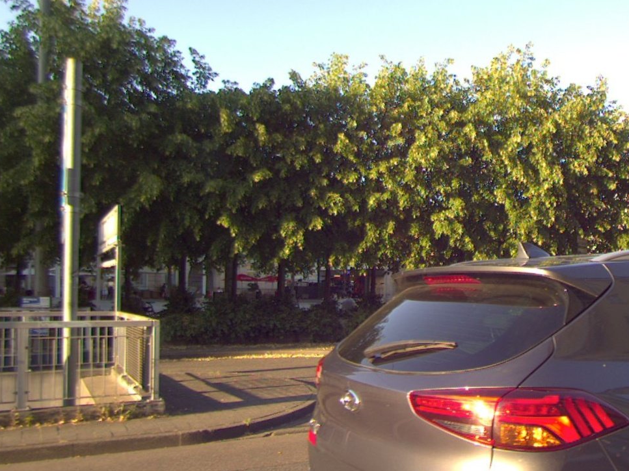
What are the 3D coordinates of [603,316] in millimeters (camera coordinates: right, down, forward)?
(907, 240, 1885)

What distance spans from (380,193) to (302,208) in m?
2.02

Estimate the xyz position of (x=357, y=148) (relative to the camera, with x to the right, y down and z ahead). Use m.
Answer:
(1.19, -2.25, 17.46)

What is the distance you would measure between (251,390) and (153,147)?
936 centimetres

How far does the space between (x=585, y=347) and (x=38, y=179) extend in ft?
53.6

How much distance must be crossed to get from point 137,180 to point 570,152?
37.6ft

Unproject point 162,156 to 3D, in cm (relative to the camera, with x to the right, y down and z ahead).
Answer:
(-362, -182, 1689)

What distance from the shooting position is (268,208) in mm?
16669

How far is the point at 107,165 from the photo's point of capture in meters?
16.8

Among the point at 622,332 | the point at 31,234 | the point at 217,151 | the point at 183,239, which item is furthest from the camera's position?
the point at 183,239

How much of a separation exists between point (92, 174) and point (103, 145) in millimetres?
1036

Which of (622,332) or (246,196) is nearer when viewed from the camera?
(622,332)

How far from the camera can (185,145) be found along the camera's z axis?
16.4 m

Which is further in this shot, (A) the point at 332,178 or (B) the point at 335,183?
(A) the point at 332,178

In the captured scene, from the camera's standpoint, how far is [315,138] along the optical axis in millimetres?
17429

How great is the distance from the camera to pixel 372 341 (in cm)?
207

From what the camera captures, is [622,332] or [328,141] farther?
[328,141]

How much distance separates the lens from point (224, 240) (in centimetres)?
1665

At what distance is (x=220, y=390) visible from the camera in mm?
9245

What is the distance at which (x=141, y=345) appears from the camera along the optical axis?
26.6ft

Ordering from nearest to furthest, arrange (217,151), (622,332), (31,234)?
(622,332) < (31,234) < (217,151)

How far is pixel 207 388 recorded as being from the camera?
931 cm

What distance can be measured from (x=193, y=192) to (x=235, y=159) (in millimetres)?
1395
